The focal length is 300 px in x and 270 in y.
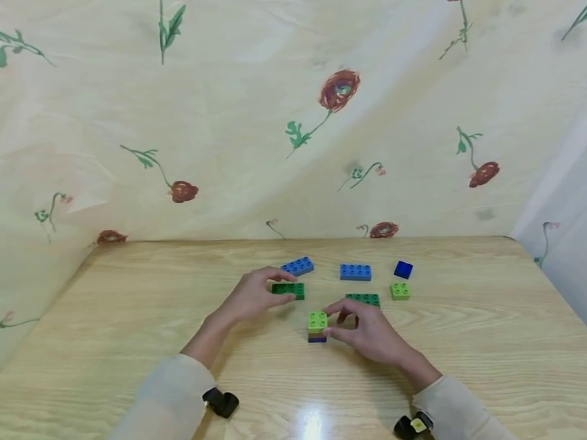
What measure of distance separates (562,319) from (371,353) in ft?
1.281

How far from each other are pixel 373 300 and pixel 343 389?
0.565 feet

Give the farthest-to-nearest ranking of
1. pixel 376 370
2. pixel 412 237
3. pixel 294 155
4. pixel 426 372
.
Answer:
pixel 412 237
pixel 294 155
pixel 376 370
pixel 426 372

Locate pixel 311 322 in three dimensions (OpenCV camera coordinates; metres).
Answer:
(0.031, 0.184, 0.494)

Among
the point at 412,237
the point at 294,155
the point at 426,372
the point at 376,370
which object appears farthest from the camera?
the point at 412,237

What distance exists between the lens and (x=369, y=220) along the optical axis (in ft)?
2.272

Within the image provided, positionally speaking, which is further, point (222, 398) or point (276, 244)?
point (276, 244)

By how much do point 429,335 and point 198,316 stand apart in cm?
42.4

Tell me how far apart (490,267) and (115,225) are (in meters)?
0.824

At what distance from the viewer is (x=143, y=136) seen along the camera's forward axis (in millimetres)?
554

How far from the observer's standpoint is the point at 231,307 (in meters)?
0.484

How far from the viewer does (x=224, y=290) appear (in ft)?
2.080

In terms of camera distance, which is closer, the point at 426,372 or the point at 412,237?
the point at 426,372

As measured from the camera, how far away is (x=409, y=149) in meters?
0.554

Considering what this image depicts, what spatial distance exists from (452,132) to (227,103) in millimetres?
396

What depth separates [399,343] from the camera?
1.430 feet

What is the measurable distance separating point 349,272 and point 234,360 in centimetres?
27.5

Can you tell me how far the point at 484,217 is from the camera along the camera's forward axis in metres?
0.660

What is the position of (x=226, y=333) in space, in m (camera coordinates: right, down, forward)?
(-0.098, 0.186, 0.463)

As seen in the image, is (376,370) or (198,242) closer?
(376,370)

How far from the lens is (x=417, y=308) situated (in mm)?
563

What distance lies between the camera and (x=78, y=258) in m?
0.697

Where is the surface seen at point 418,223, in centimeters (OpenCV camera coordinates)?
(29.7, 0.9, 69.2)
